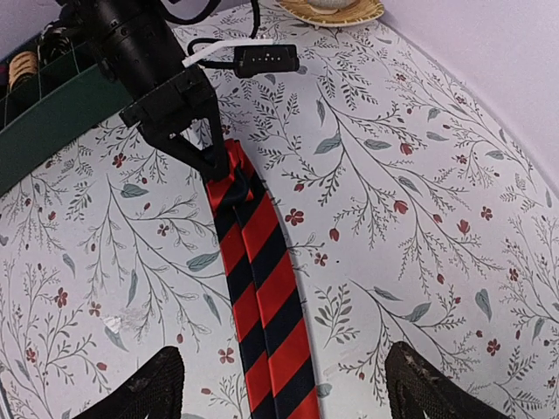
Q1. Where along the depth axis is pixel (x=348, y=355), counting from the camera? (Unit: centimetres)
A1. 22.0 centimetres

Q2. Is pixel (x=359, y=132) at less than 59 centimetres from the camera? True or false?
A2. true

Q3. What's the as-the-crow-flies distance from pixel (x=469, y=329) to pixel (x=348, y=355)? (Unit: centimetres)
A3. 12.0 centimetres

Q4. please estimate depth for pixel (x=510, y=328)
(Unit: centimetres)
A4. 22.0 centimetres

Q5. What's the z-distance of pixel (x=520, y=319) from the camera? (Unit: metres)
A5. 0.223 metres

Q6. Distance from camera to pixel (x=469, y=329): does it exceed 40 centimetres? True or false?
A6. false

